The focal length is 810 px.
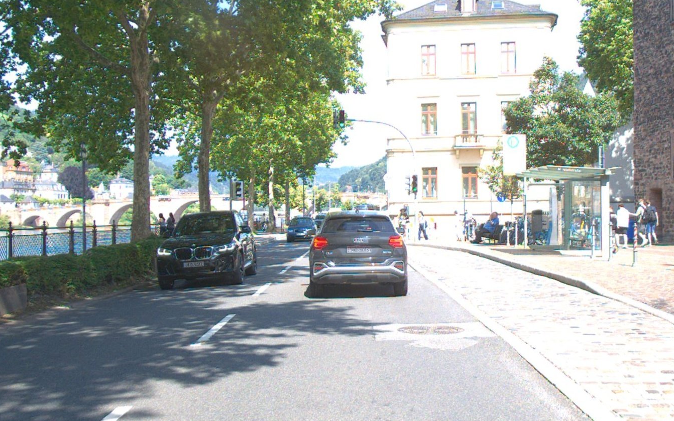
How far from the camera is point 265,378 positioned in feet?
24.8

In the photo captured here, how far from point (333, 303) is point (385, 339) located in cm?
413

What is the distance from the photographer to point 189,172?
61869 millimetres

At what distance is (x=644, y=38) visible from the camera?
39.9 m

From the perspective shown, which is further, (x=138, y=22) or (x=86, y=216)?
(x=86, y=216)

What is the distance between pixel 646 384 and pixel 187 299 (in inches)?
393

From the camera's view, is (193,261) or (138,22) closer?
(193,261)

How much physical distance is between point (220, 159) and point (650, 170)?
34.0 metres

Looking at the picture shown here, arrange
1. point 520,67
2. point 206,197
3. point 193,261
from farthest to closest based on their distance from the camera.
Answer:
point 520,67 > point 206,197 > point 193,261

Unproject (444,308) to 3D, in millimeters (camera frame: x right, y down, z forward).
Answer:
(1651, 1446, 12445)

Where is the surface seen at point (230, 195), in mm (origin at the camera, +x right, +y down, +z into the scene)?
(-5428, -701, 41463)

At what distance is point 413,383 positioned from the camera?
7.16 meters

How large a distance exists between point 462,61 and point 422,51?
285 cm

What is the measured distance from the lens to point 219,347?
942 centimetres

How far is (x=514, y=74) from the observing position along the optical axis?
53898mm

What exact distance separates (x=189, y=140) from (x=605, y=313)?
53575 mm

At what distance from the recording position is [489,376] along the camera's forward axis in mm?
7315

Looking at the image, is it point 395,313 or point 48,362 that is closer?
point 48,362

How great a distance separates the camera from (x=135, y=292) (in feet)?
60.4

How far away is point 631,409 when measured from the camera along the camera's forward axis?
6.06m

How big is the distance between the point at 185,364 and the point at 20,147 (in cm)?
2086

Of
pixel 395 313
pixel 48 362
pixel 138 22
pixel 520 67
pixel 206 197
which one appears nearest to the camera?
pixel 48 362

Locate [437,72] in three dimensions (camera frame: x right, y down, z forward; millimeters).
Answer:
(6811, -8965, 54767)
